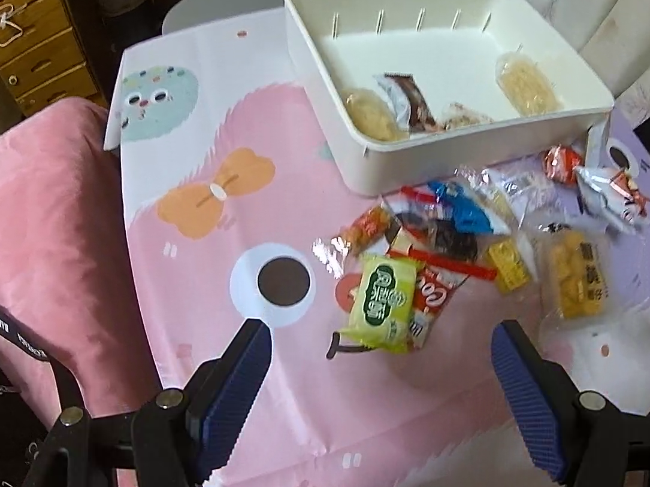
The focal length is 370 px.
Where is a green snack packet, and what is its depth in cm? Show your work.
Pixel: (380, 312)
Edge pixels: (373, 348), (388, 257)
Apparent span = √((388 − 373)² + (348 − 257)²) = 92 px
Actual span ≈ 6.6 cm
Distance = focal length × actual span ÷ apparent span = 370 × 6.6 ÷ 92 = 26.5 cm
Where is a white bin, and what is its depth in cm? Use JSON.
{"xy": [354, 29], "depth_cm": 41.0}
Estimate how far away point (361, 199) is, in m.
0.323
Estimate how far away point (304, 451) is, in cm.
22.9
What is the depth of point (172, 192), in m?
0.292
